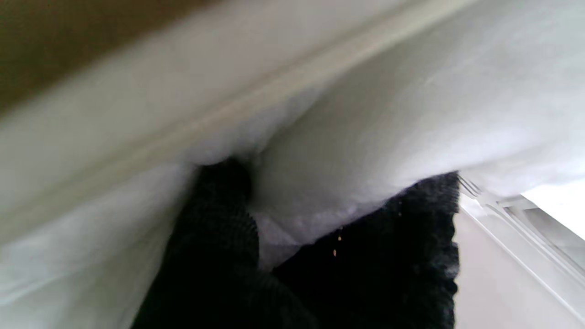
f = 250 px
How much distance separates the camera from the spot at pixel (541,314)? [centimeters] 37.3
The spot at pixel (496,216) — depth? [centimeters] 41.5
Depth estimate for the spot at pixel (534,316), please. [centimeters] 37.6
Which lies at the greater depth: the spot at pixel (540,197) or the spot at pixel (531,295)? spot at pixel (531,295)
Camera-to-spot at pixel (533,315) range? [centimeters] 37.7
what depth is the spot at pixel (498,236) at
[centimeters] 41.1
